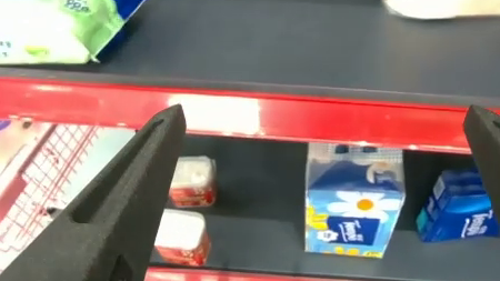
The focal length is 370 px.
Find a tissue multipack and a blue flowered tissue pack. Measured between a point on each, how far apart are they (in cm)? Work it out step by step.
Tissue multipack: at (457, 217), depth: about 58.9 cm
Blue flowered tissue pack: at (353, 173), depth: about 50.8 cm
Difference across the image: about 19.7 cm
Depth difference = 58.9 - 50.8 = 8.1 cm
Total distance = sqrt(difference across the image^2 + depth difference^2) = sqrt(19.7^2 + 8.1^2) = 21.3 cm
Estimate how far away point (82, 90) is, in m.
0.314
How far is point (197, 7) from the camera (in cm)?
39.8
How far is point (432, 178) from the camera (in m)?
0.740
